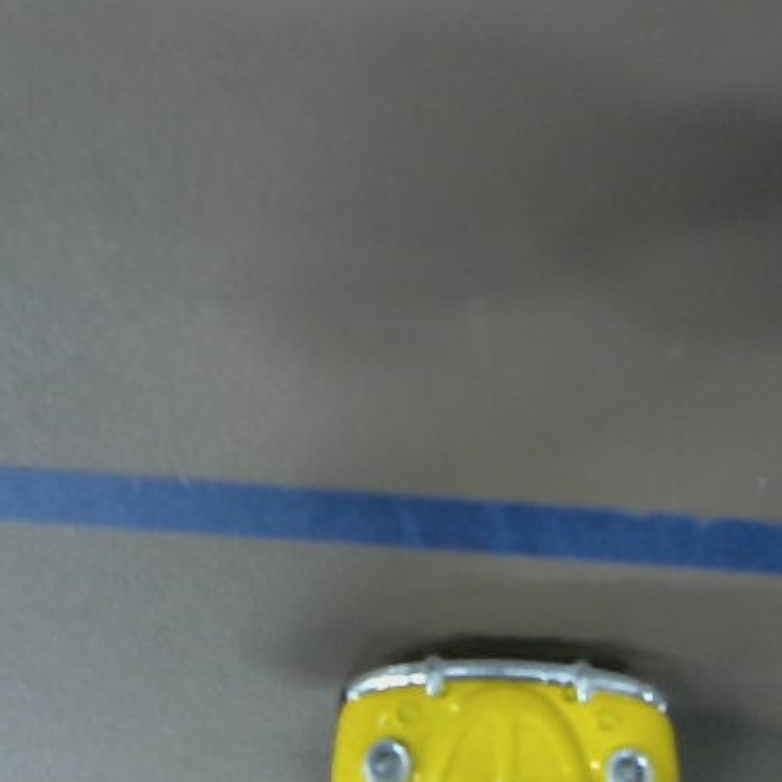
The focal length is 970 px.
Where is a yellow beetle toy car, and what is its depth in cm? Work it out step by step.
Location: (499, 747)
Opposite edges: (334, 735), (674, 735)
Size in pixels = 674 - 334 = 340 px
Physical size ≈ 4.6 cm
Distance from the camera = focal length · physical size / size in pixels = 970 · 4.6 / 340 = 13.1 cm
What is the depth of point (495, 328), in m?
0.106
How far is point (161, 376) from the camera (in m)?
0.111
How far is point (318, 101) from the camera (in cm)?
9.1
